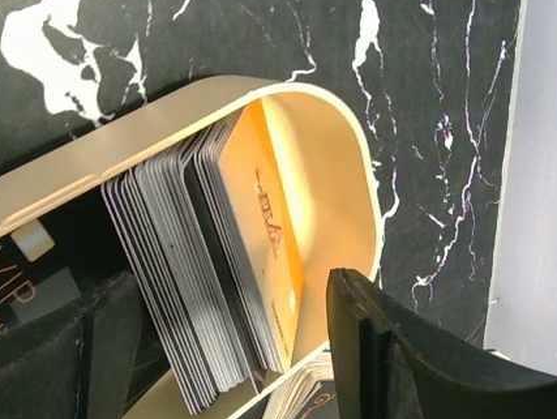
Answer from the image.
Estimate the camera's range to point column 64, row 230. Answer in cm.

15.1 cm

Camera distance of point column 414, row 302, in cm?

29.7 cm

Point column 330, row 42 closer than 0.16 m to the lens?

no

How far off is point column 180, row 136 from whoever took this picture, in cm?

13.4 cm

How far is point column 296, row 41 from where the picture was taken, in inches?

7.7 in

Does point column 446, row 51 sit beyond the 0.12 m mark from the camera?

yes

